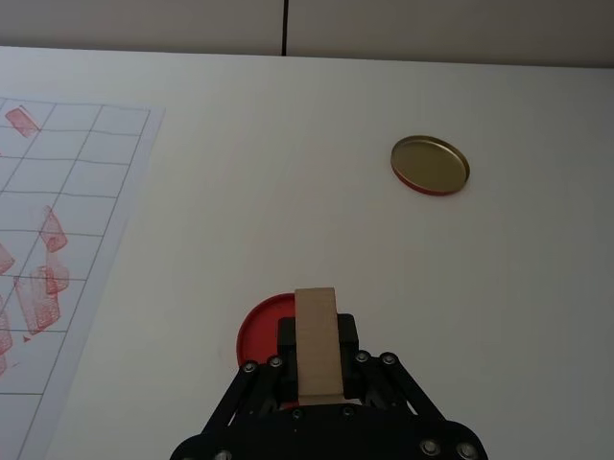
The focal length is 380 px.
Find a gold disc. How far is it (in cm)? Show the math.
Location: (430, 165)
Opposite edges: (391, 150), (467, 180)
Span in the image = √((467 - 391)² + (180 - 150)²) = 82 px
True span ≈ 6.9 cm
Distance from the camera = focal length × true span / span in the image = 380 × 6.9 / 82 = 32.0 cm
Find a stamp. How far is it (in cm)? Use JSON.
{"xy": [317, 340], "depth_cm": 16.7}
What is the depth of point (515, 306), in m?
0.273
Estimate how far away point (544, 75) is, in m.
0.423
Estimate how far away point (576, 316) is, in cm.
27.5
